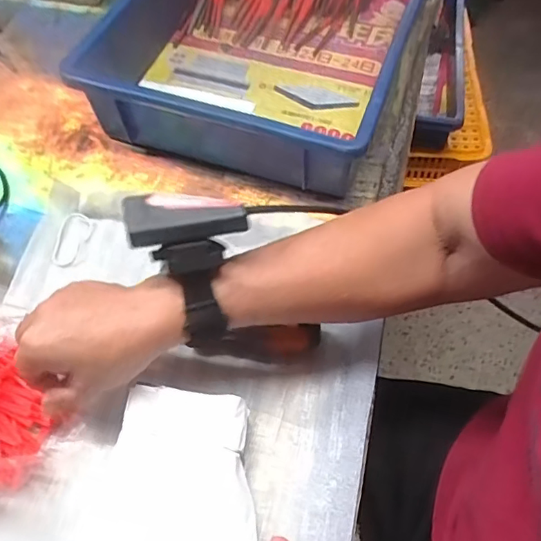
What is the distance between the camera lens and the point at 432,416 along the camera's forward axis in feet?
1.540

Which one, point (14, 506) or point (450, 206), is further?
point (14, 506)

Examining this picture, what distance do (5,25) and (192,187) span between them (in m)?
0.349

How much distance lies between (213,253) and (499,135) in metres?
1.317

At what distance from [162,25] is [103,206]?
0.954 ft

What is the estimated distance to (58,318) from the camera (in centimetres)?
33.5

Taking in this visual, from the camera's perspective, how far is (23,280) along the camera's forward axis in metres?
0.474

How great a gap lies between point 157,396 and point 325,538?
0.494 feet

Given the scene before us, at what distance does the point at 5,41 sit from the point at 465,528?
2.330ft

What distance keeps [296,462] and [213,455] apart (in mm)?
63

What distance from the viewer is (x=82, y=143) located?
581 mm

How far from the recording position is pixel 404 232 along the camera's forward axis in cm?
31.5

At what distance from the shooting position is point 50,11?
0.728 metres

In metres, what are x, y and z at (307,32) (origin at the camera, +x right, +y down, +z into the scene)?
(0.051, -0.263, 0.664)

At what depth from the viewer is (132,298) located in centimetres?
33.2

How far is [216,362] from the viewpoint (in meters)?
0.416

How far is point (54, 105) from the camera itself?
24.09 inches

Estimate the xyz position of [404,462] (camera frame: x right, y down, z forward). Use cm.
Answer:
(12.8, 18.4, 44.8)

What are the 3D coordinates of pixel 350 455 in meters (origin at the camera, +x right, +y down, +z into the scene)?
(0.060, 0.137, 0.351)
